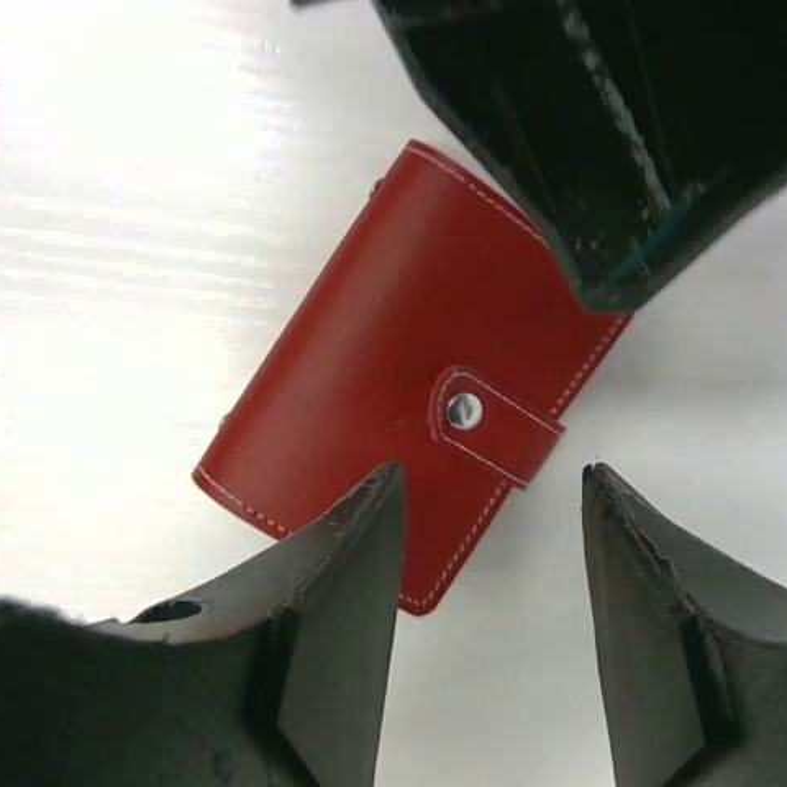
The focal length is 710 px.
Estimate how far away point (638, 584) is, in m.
0.087
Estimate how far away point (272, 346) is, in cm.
18.3
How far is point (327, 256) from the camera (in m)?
0.194
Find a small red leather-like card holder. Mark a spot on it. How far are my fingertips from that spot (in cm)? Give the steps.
Where the fingertips would meet: pixel (492, 476), depth ≈ 15.0 cm
Small red leather-like card holder: pixel (438, 351), depth ≈ 17.8 cm
Ahead = object depth - fingertip depth = 17.8 - 15.0 = 2.8 cm
Right of the fingertips ≈ -1.4 cm
Down from the fingertips ≈ -2.8 cm
Straight-line distance = √(ahead² + right² + down²) = √(2.8² + (-1.4)² + (-2.8)²) = 4.2 cm
